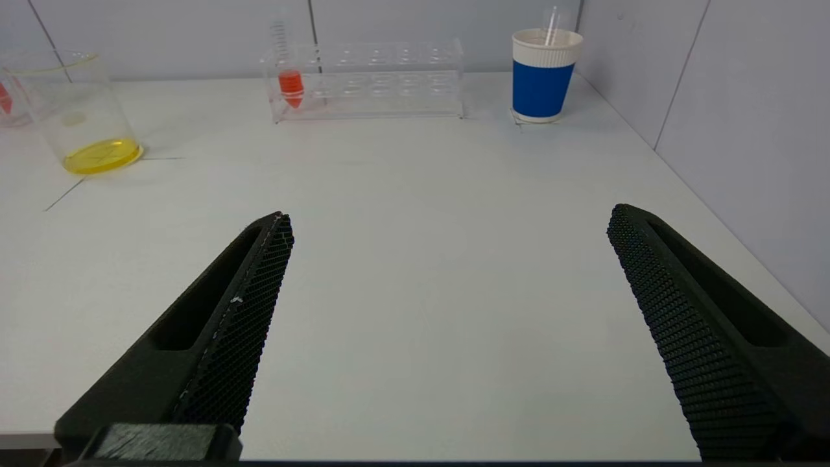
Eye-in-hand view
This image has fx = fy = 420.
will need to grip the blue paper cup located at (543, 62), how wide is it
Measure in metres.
0.063 metres.
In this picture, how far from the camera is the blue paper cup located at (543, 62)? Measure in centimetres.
45.3 centimetres.
